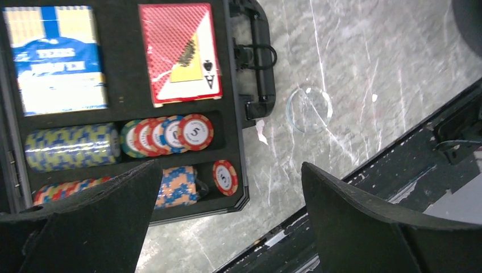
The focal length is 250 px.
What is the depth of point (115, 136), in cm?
23.2
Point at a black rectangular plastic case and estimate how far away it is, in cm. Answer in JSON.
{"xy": [233, 111], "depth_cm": 25.5}
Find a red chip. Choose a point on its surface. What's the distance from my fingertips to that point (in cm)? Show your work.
Where the fingertips would meet: pixel (230, 167), depth ~ 14.9 cm
Red chip: pixel (196, 129), depth ~ 26.3 cm
Forward = object depth - fingertip depth = 26.3 - 14.9 = 11.4 cm
Right of the fingertips ~ -4.1 cm
Down from the fingertips ~ -2.7 cm
Total distance = sqrt(forward**2 + right**2 + down**2) = sqrt(11.4**2 + (-4.1)**2 + (-2.7)**2) = 12.4 cm
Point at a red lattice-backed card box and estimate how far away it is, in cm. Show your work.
Location: (178, 28)
Opposite edges: (146, 56), (215, 46)
Span in pixels = sqrt((215 - 146)**2 + (56 - 46)**2) = 70 px
Real span ~ 6.5 cm
Distance = focal length * real span / span in pixels = 250 * 6.5 / 70 = 23.2 cm
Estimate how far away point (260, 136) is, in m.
0.318
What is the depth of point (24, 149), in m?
0.217
